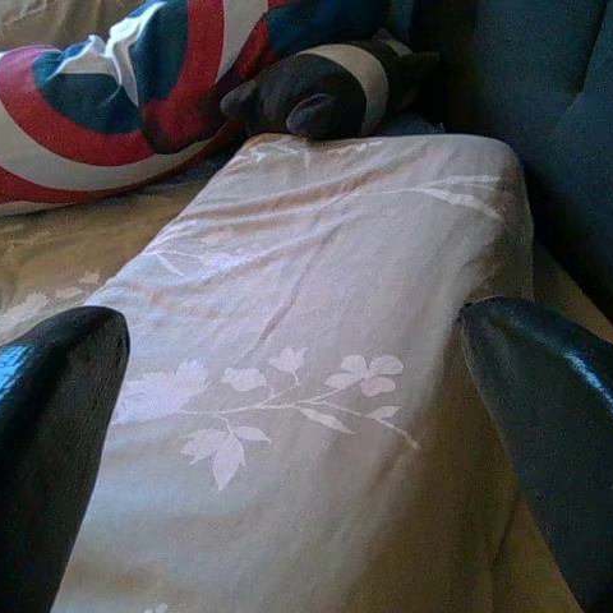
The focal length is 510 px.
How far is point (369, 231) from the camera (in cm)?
43.8
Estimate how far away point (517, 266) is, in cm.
43.2
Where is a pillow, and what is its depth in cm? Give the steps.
Position in the image: (26, 128)
Edges: (114, 24), (156, 178)
Apparent size = √((156 − 114)² + (178 − 24)²) = 160 px
Real size ≈ 20.8 cm
Depth = focal length × real size / apparent size = 510 × 20.8 / 160 = 66.3 cm
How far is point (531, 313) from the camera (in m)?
0.085
